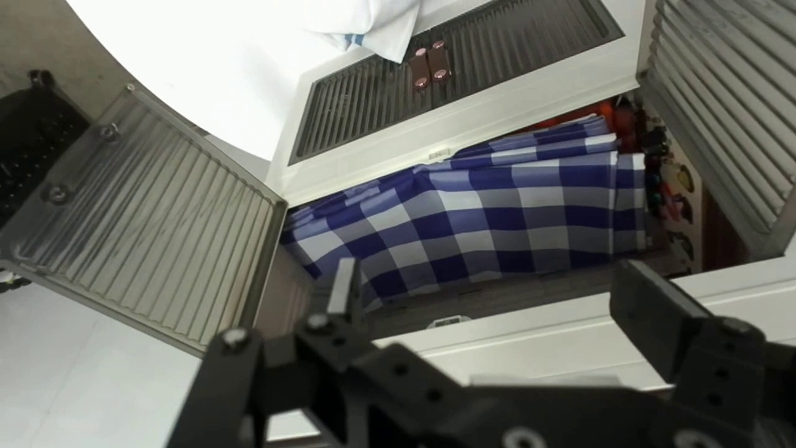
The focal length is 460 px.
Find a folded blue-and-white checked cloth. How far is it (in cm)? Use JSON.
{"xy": [497, 211], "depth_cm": 51.6}
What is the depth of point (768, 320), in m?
0.224
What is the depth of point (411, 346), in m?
0.305
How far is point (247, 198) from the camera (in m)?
0.487
